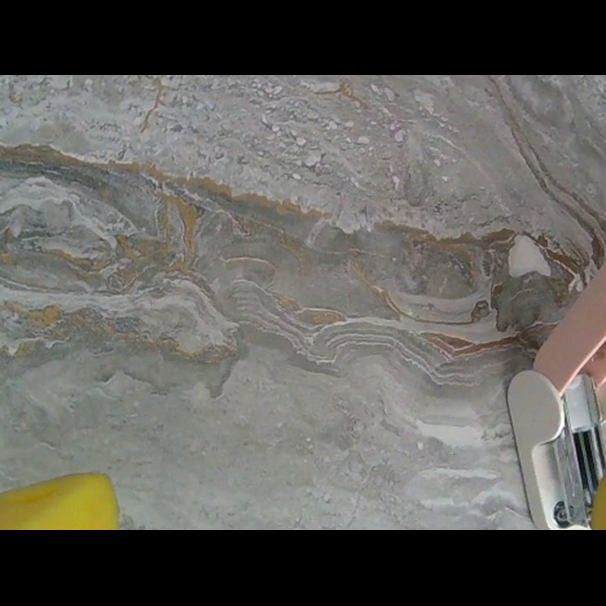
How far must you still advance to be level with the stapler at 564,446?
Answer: 72 millimetres.
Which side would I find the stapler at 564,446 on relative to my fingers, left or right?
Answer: Right.
